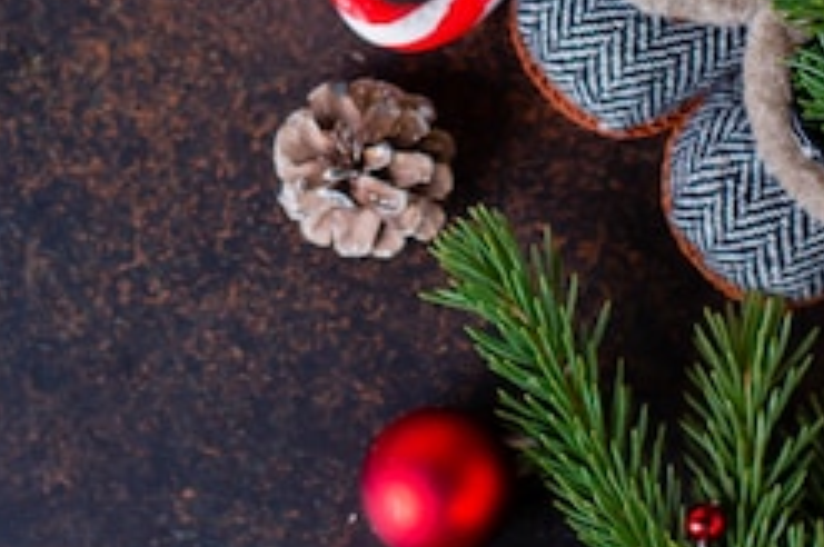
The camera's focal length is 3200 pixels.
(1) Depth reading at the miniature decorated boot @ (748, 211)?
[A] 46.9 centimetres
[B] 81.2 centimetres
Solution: [B] 81.2 centimetres
